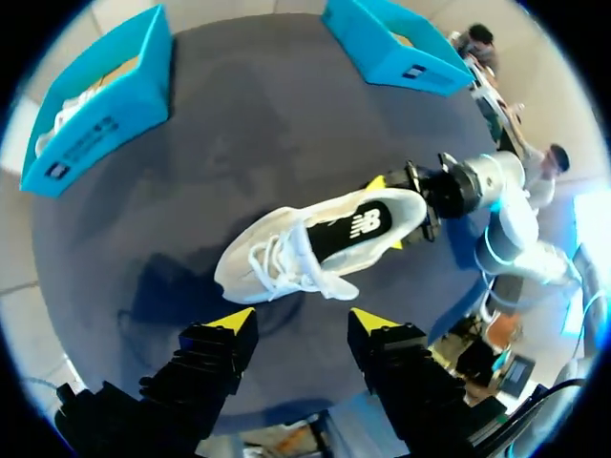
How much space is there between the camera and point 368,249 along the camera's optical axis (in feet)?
0.849

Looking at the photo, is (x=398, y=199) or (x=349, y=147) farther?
(x=349, y=147)

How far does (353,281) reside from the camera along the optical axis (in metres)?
0.325

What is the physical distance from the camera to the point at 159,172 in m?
0.255

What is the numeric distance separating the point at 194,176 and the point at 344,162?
0.245 m

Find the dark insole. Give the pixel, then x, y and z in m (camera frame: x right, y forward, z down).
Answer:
(348,229), at (0.065, 0.287, -0.006)

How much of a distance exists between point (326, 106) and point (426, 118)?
0.281 metres

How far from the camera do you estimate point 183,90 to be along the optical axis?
0.841 feet

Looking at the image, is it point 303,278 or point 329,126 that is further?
point 329,126

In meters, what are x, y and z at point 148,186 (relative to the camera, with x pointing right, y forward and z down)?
(-0.252, 0.250, -0.076)

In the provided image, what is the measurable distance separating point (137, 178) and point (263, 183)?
22.2 cm

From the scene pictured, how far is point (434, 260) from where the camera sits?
37.2 centimetres

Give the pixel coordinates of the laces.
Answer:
[277, 262]

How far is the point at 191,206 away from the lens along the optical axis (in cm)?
26.9

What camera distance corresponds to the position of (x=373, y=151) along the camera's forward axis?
33.9cm

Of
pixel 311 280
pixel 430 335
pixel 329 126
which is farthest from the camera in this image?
pixel 430 335

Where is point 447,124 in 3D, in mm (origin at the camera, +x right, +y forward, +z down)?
(409, 406, -311)

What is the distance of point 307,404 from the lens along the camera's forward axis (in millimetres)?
304

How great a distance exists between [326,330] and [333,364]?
82 mm
